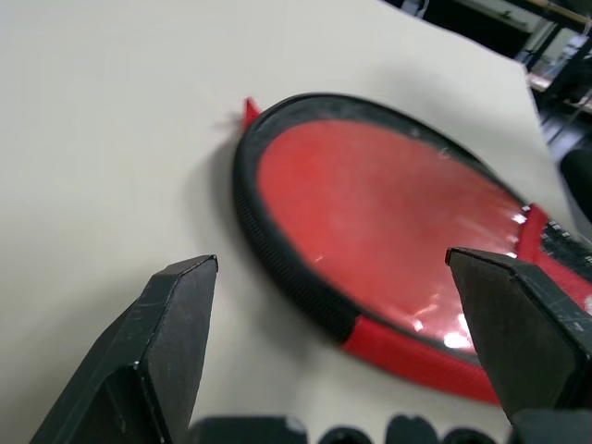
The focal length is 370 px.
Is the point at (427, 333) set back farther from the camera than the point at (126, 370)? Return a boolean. true
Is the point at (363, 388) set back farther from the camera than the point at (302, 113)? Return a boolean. false
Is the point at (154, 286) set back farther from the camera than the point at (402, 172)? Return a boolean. false
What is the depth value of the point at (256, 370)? around 12.1 centimeters
